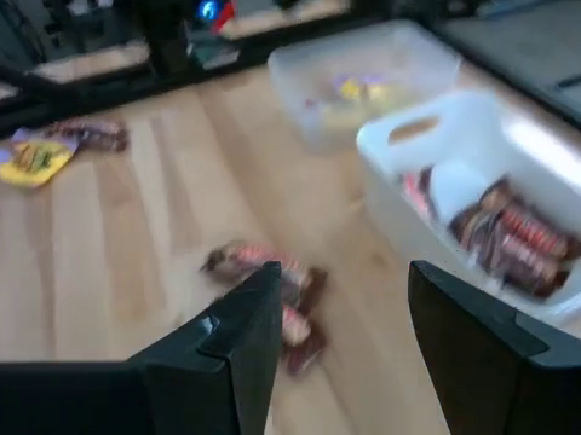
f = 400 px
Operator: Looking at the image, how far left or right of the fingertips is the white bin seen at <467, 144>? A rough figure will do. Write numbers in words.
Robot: Right by thirteen centimetres
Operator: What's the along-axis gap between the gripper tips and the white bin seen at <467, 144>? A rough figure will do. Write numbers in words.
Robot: Twenty-nine centimetres
